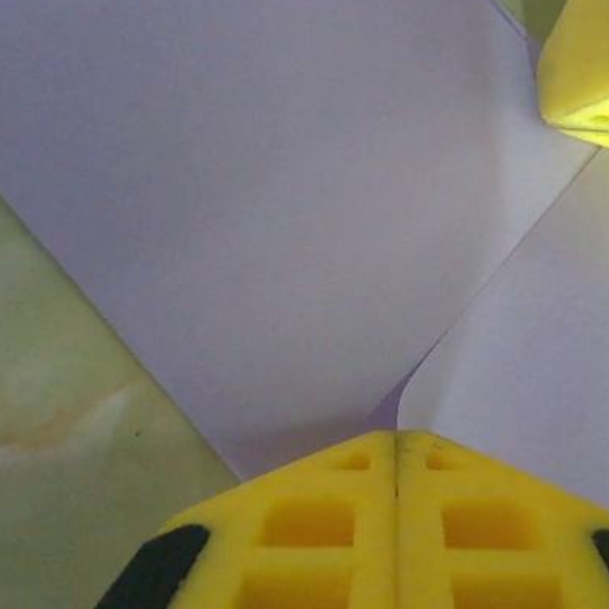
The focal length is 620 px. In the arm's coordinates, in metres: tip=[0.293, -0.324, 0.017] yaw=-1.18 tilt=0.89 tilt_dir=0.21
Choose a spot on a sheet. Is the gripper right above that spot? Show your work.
Sheet: at (235, 125)
Going straight down, the gripper lands at: (391, 426)
Gap right in the picture ≈ -0.029 m
Gap up in the picture ≈ 0.050 m
Picture right, in the arm's axes = (cos(yaw), sin(yaw)) = (cos(-1.18), sin(-1.18)) = (0.381, -0.925)
Picture up, in the arm's axes = (-sin(yaw), cos(yaw)) = (0.925, 0.381)
Move = gap right × picture right + gap up × picture up = -0.029 × (0.381, -0.925) + 0.050 × (0.925, 0.381) = (0.035, 0.046) m
Goal = tip + move = (0.293, -0.324) + (0.035, 0.046) = (0.328, -0.278) m
Length of the move = √(0.035² + 0.046²) = 0.058 m
Lined up (within 0.02 m)? 0.058 ≥ 0.02, so no
